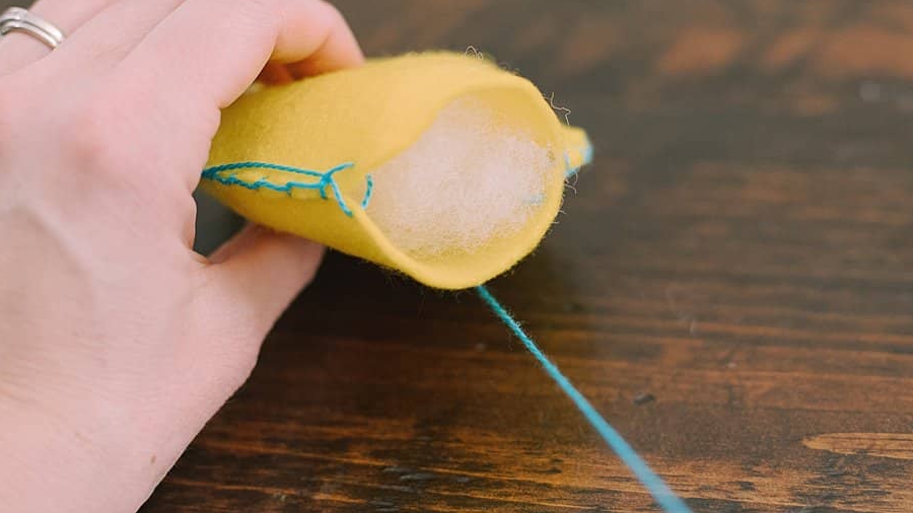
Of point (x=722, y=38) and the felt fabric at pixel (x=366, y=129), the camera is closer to the felt fabric at pixel (x=366, y=129).
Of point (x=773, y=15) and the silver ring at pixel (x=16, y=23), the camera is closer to the silver ring at pixel (x=16, y=23).
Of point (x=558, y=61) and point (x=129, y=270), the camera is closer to point (x=129, y=270).
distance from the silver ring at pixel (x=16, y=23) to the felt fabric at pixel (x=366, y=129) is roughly 9.8 cm
